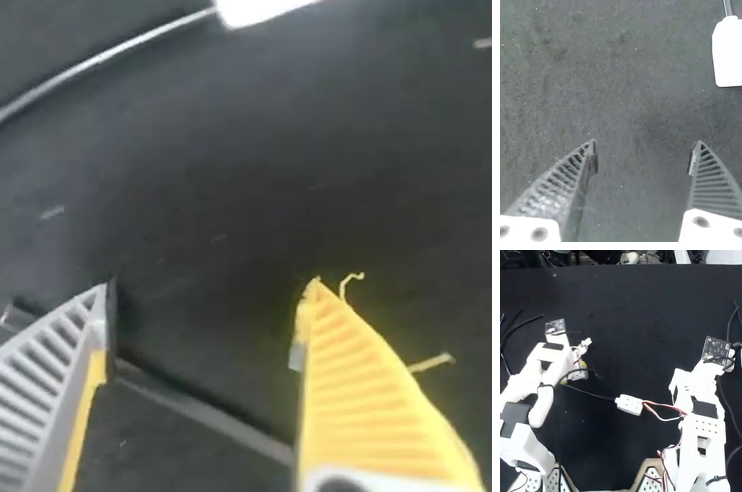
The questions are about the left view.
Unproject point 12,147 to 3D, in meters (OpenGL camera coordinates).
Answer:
(-0.041, 0.018, -0.104)

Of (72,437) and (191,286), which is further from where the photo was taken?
(191,286)

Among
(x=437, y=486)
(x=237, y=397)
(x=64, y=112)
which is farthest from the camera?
(x=237, y=397)

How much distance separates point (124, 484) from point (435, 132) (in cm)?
10.0

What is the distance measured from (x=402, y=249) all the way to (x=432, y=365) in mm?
30

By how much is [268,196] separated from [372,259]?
1.01 inches

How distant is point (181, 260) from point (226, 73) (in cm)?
3.7

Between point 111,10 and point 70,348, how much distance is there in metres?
0.058

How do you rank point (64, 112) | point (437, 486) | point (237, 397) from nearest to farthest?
point (437, 486), point (64, 112), point (237, 397)

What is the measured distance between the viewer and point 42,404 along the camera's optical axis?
0.090 meters

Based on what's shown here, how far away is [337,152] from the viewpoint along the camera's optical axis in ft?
0.378

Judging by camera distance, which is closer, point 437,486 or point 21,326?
point 437,486

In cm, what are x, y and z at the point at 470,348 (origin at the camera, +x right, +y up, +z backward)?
(4.7, -2.2, -13.8)

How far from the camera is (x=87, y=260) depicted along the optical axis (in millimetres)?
115

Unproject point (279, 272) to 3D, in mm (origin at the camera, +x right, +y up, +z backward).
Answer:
(7, -5, -123)

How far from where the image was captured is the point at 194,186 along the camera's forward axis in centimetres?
11.3

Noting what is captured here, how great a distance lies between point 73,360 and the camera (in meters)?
0.099

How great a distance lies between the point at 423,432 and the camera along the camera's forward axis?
9.1cm

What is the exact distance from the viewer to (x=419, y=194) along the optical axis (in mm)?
122

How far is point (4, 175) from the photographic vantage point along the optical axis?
10.5cm

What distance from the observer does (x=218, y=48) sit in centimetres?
10.4
